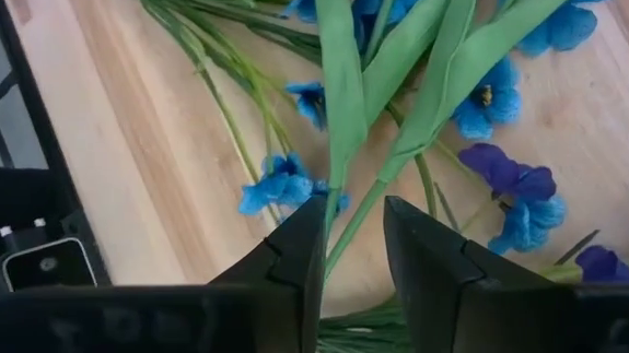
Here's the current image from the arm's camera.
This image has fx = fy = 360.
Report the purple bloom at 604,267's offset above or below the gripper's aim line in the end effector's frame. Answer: down 2.6 cm
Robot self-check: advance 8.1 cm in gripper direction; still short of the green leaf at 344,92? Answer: nope
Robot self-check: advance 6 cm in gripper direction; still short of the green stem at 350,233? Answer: nope
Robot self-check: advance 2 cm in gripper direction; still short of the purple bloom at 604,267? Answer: nope
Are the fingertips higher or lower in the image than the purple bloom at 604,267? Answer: higher
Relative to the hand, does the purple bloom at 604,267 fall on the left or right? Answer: right
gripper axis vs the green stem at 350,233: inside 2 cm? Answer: nope
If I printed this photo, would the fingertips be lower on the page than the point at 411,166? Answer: yep
